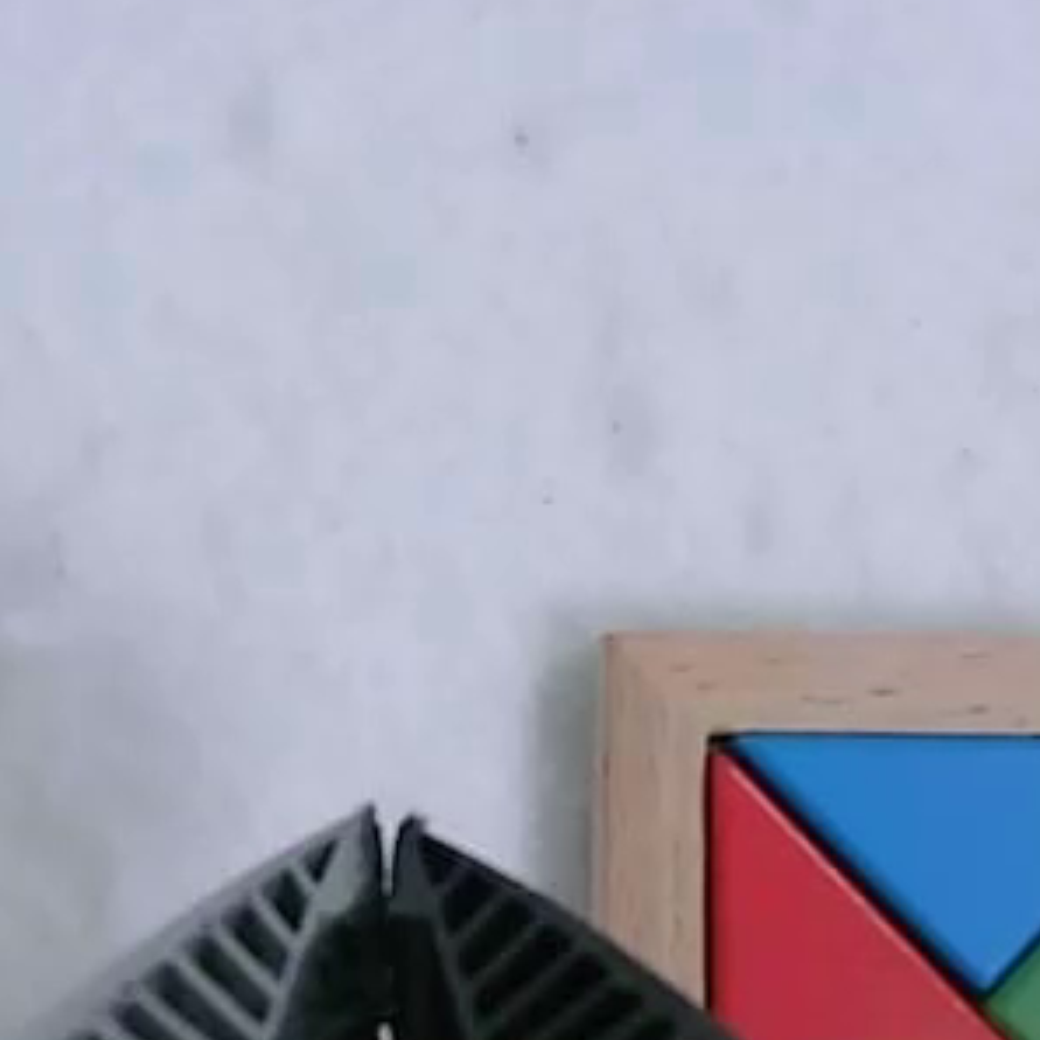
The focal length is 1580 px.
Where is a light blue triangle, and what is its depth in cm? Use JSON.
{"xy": [975, 835], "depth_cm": 15.0}
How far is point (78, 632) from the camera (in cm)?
15.6
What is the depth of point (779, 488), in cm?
16.2
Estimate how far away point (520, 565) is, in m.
0.16
